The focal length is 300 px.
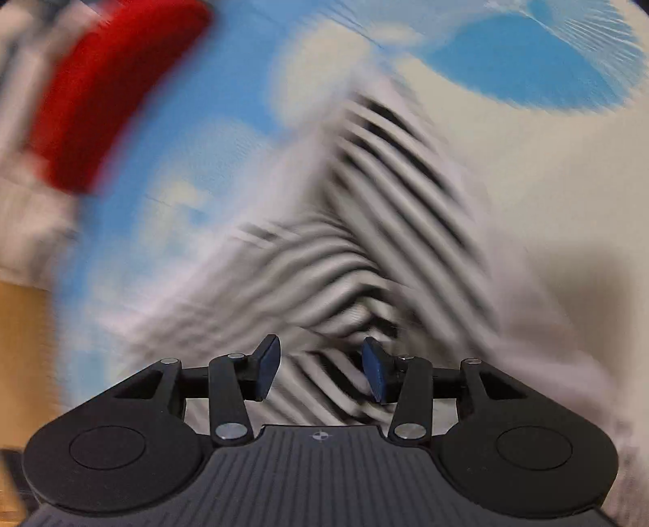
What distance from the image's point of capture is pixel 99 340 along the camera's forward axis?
0.568m

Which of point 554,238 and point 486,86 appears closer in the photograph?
point 554,238

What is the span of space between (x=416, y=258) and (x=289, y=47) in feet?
1.148

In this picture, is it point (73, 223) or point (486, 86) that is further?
point (73, 223)

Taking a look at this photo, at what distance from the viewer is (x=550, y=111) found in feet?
0.518

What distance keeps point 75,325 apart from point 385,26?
108.9 centimetres

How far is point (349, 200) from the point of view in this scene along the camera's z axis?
0.810 feet

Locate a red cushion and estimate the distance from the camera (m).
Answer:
[101, 93], 0.441 m

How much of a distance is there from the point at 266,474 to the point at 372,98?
0.293m

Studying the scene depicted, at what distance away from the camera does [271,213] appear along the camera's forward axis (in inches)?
11.47

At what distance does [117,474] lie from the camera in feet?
0.122

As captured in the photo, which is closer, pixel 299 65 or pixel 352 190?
pixel 352 190

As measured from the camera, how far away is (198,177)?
399 millimetres

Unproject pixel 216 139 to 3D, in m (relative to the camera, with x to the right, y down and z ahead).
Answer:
(-0.147, -0.190, 0.390)

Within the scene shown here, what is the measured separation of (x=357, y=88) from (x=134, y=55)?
1.666 ft

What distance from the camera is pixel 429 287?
7.91 inches

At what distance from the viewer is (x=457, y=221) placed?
0.196 m

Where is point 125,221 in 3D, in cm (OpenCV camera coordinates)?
(-41.0, -10.8, 54.5)
